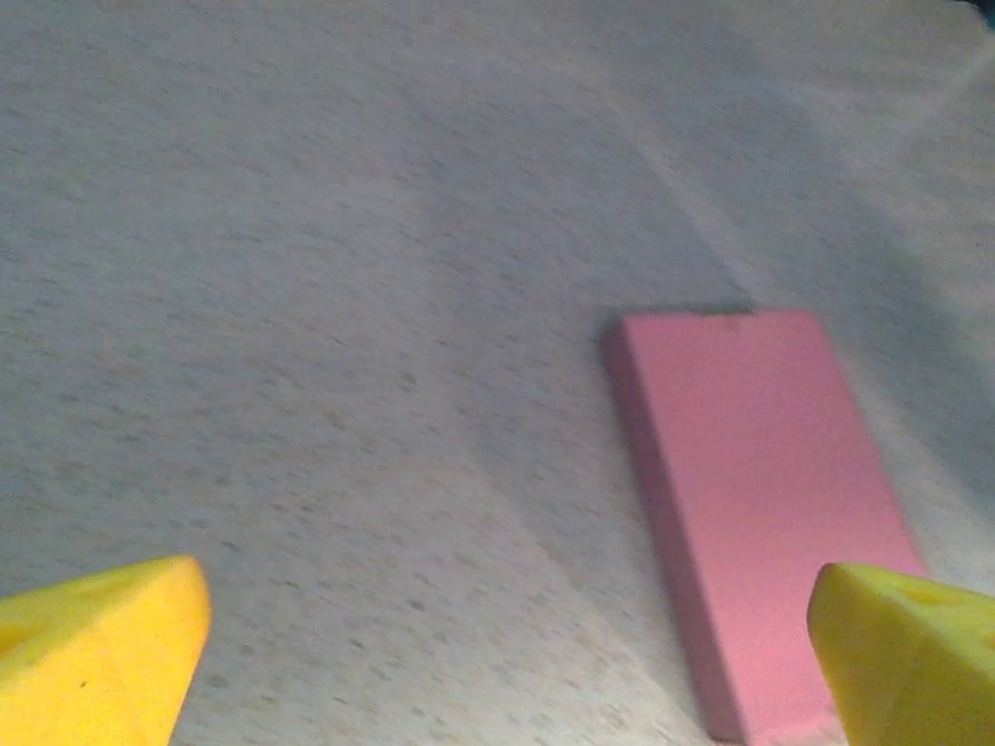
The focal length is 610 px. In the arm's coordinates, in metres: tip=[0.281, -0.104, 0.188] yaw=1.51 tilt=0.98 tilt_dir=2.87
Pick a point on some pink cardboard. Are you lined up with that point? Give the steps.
Pink cardboard: pixel (765, 485)
Going straight down, the gripper lands at: (374, 648)
Gap right in the image ~ 0.179 m
Gap up in the image ~ 0.077 m
Image right, in the arm's axes = (cos(yaw), sin(yaw)) = (cos(1.51), sin(1.51)) = (0.061, 0.998)
Image up, in the arm's axes = (-sin(yaw), cos(yaw)) = (-0.998, 0.061)
Move = gap right * image right + gap up * image up = 0.179 * (0.061, 0.998) + 0.077 * (-0.998, 0.061) = (-0.066, 0.183) m
New position = tip + move = (0.281, -0.104) + (-0.066, 0.183) = (0.215, 0.079) m
Length of the move = sqrt((-0.066)**2 + 0.183**2) = 0.195 m
Lined up (within 0.02 m)? 0.195 >= 0.02, so no
